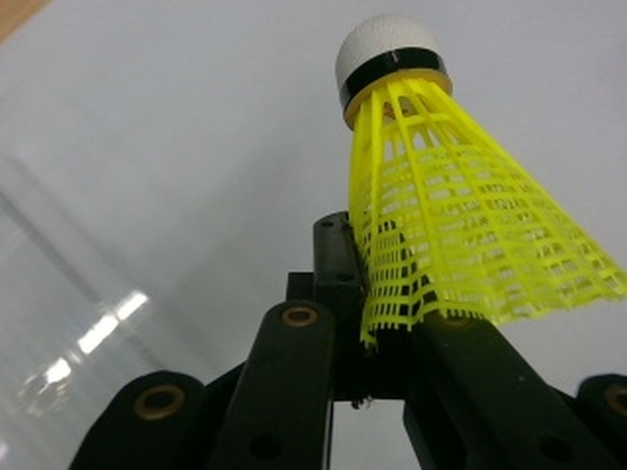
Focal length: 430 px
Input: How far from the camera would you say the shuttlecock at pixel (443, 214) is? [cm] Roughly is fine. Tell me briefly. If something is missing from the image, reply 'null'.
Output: Maybe 8 centimetres.
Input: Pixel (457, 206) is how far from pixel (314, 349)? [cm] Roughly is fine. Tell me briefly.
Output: Around 4 centimetres.
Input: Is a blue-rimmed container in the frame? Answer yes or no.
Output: No.
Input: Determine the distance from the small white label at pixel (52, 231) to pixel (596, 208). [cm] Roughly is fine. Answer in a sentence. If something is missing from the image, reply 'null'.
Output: null
